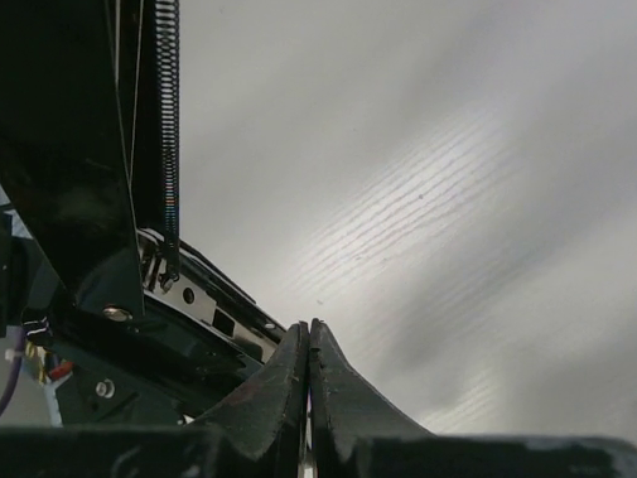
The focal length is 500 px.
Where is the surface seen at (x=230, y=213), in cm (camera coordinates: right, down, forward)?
(-5.8, -1.6, 32.6)

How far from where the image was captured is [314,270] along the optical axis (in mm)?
284

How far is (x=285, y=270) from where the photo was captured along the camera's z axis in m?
0.29

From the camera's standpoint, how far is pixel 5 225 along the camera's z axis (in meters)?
0.31

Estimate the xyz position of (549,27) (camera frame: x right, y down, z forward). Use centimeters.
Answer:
(10.9, -10.0, 23.7)

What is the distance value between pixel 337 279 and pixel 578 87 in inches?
5.88

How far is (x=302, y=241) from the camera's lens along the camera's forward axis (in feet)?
0.96

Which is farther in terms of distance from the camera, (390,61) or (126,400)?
(126,400)

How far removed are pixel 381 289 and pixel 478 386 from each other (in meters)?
0.07

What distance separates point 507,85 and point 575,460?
24.1 cm

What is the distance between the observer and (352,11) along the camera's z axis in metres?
0.30

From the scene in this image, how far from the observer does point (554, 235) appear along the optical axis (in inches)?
8.64

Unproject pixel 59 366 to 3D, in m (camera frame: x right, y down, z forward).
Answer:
(-0.205, 0.101, 0.385)

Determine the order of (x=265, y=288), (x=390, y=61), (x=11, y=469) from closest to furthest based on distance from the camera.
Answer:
(x=11, y=469), (x=390, y=61), (x=265, y=288)

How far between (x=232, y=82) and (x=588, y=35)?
0.711ft

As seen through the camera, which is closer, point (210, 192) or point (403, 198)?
point (403, 198)

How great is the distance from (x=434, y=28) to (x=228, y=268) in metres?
0.18

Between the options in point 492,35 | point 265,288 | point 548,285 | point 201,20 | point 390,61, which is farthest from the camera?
point 201,20

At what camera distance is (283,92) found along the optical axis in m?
0.32

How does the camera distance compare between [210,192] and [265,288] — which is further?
[210,192]

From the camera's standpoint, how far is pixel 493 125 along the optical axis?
0.24 metres

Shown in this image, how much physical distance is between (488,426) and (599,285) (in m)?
0.08

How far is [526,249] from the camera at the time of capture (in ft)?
0.74
